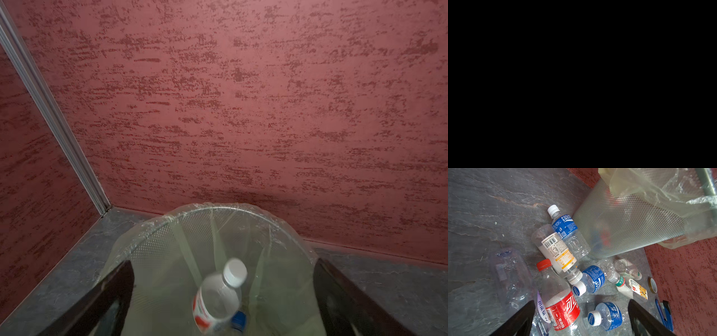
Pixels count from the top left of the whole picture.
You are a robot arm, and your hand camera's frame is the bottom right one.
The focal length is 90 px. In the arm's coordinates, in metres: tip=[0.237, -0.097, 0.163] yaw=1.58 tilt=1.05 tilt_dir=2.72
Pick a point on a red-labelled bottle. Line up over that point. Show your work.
Red-labelled bottle: at (563, 307)
Where the gripper would land: (543, 303)
Error right in the picture ≈ 0.031 m
Error up in the picture ≈ -0.007 m
Picture right, in the arm's axes = (cos(yaw), sin(yaw)) = (cos(1.58), sin(1.58)) = (-0.009, 1.000)
Picture up, in the arm's axes = (-sin(yaw), cos(yaw)) = (-1.000, -0.009)
Move = error right × picture right + error up × picture up = 0.031 × (-0.009, 1.000) + (-0.007) × (-1.000, -0.009) = (0.007, 0.031) m
Target = tip + move = (0.237, -0.097) + (0.007, 0.031) = (0.244, -0.066) m
Distance to move = √(0.007² + 0.031²) = 0.032 m
Lined up already (within 0.02 m)? 0.032 ≥ 0.02, so no
